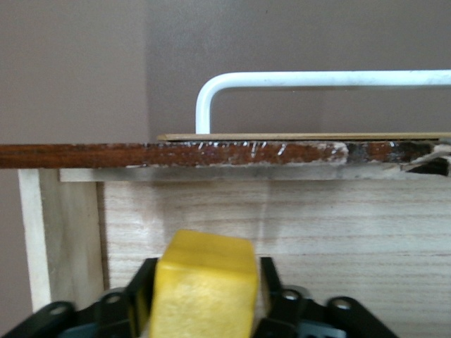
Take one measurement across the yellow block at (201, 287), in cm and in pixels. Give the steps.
Real span ≈ 4.8 cm
Edges: (154, 282), (257, 295)
Span in the image = √((257 − 154)² + (295 − 282)²) = 104 px
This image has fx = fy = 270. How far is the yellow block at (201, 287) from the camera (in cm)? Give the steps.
Depth = focal length × real span / span in the image = 270 × 4.8 / 104 = 12.5 cm
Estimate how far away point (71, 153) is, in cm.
10.2
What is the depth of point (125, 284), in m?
0.182
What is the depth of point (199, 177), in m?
0.134
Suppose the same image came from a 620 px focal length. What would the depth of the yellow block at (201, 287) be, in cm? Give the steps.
Depth = focal length × real span / span in the image = 620 × 4.8 / 104 = 28.6 cm
